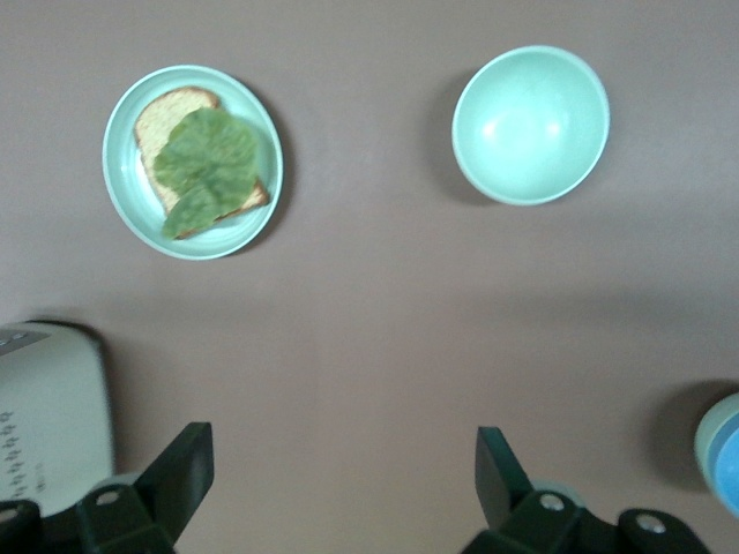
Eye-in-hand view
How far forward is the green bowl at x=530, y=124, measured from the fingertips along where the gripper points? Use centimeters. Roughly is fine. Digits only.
30
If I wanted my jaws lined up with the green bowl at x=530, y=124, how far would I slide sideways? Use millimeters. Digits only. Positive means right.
+166
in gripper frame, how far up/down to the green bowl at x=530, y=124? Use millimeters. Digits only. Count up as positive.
+194
